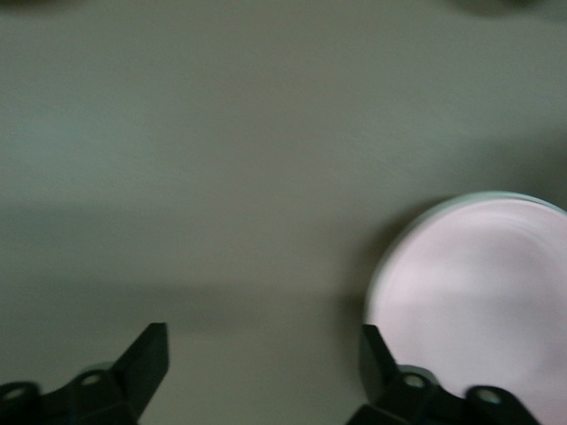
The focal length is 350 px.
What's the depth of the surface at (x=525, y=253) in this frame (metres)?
0.274 m from the camera.
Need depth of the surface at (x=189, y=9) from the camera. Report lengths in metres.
It's roughly 0.271 m from the lens.
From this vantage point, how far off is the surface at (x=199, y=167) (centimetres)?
Its depth is about 27.7 cm.
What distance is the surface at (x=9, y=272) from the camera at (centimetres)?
Roughly 27.5 cm from the viewpoint.
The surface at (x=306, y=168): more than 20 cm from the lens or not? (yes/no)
Yes.
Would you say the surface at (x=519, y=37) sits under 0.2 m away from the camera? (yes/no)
No.
